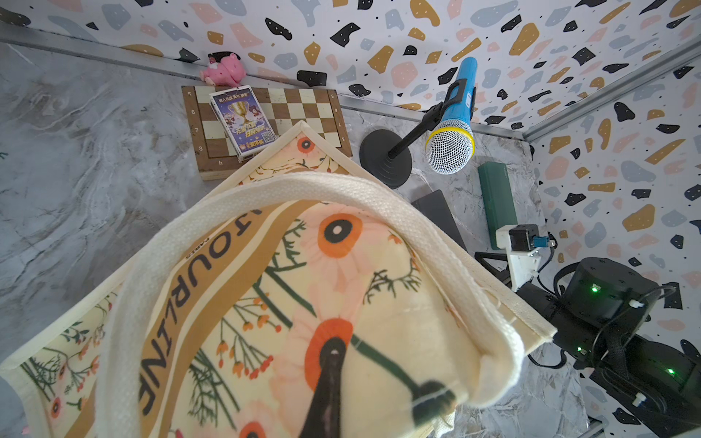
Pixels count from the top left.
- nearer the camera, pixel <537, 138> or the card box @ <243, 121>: card box @ <243, 121>
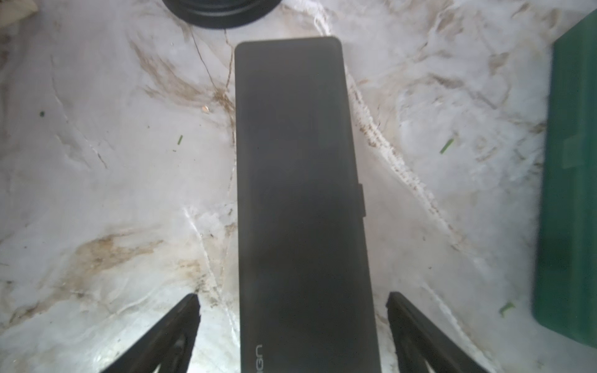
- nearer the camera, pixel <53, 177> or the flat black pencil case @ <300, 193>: flat black pencil case @ <300, 193>
